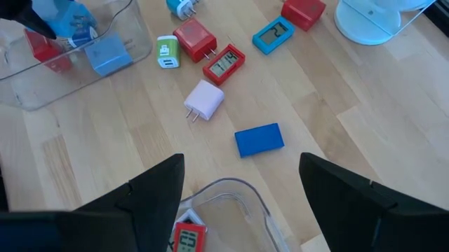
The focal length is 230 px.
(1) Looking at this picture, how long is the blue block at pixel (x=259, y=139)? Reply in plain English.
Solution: It comes to about 2.5 inches.
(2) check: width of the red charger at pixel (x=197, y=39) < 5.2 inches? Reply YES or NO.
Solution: YES
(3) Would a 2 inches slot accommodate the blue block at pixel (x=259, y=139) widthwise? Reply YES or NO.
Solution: YES
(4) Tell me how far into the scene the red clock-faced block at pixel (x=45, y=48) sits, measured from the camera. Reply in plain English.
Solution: Roughly 13.3 inches.
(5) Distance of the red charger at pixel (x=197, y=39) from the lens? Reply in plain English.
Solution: That's 14.0 inches.
